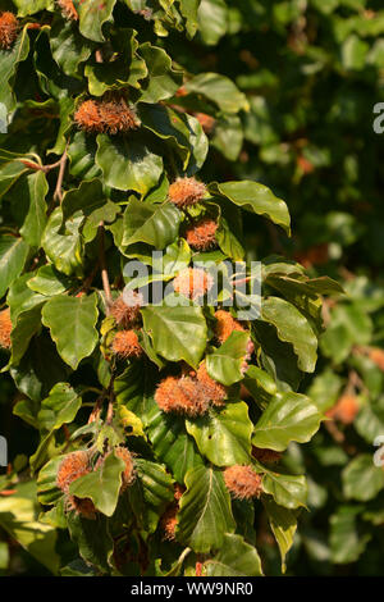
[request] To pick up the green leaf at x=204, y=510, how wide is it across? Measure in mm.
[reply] 34
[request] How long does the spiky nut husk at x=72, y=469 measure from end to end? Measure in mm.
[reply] 30
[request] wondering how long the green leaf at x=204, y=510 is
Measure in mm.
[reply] 57
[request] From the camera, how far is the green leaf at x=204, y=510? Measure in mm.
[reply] 806
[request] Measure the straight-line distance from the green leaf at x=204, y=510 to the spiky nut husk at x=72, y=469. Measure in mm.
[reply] 92
